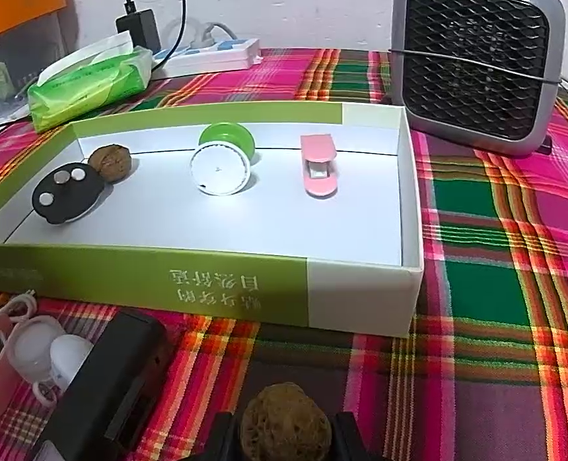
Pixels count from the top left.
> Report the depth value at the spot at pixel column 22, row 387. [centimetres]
about 13.6 cm
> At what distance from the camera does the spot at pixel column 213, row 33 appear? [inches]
about 20.0 in
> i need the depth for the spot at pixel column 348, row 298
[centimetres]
about 13.5 cm
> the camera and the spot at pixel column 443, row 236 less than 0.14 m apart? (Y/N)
N
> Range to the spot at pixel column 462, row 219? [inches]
about 7.9 in
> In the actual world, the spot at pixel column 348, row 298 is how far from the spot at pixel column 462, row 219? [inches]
about 4.0 in
